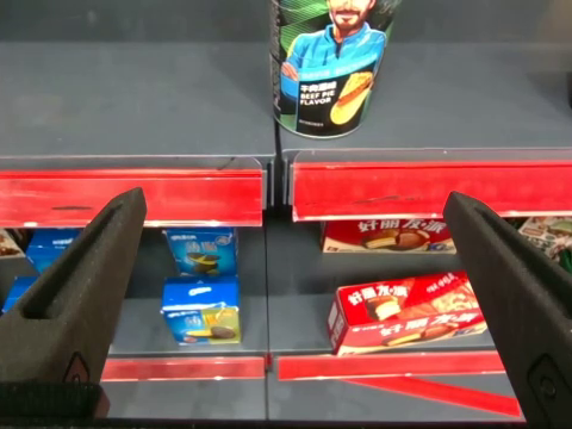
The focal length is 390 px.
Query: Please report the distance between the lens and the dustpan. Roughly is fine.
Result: No dustpan in view.
